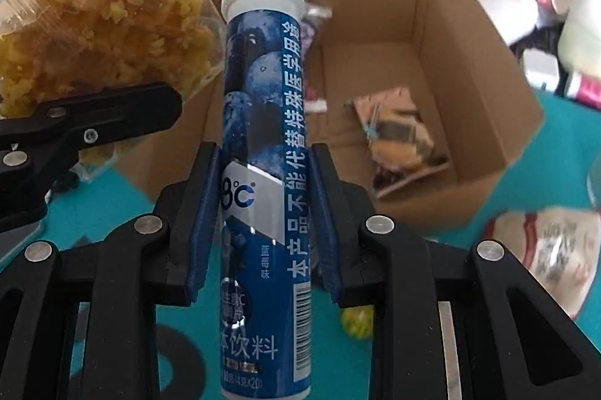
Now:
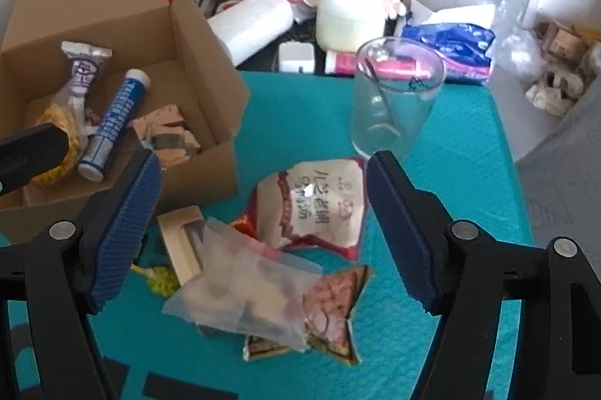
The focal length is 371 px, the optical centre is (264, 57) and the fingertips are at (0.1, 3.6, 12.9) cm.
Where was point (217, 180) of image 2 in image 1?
[464, 206]
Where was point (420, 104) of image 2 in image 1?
out of view
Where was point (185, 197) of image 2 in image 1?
[421, 219]
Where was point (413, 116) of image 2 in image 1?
out of view
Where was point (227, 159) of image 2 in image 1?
[489, 186]
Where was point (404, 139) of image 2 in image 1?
out of view
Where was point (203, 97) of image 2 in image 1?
[450, 94]
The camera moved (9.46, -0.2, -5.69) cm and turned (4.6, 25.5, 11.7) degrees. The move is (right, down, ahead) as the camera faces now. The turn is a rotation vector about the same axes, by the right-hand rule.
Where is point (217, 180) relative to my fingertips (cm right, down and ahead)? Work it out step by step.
In image 1: (464, 206)
Lens distortion: too large to triangulate
Depth ≈ 30.6 cm
Right of the camera ≈ -4.0 cm
Down from the camera ≈ 10.6 cm
Offset = (right, down, depth) - fingertips = (-4.0, 10.6, 30.6) - (0.1, 3.6, 12.9) = (-4.1, 7.0, 17.7) cm
Would the fingertips close on that exact spot? no
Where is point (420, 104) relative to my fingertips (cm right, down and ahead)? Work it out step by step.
In image 1: out of view, so can't triangulate
Depth ≈ 30.0 cm
Right of the camera ≈ 13.5 cm
Down from the camera ≈ 4.1 cm
Offset = (right, down, depth) - fingertips = (13.5, 4.1, 30.0) - (0.1, 3.6, 12.9) = (13.4, 0.5, 17.1) cm
Would the fingertips close on that exact spot? no
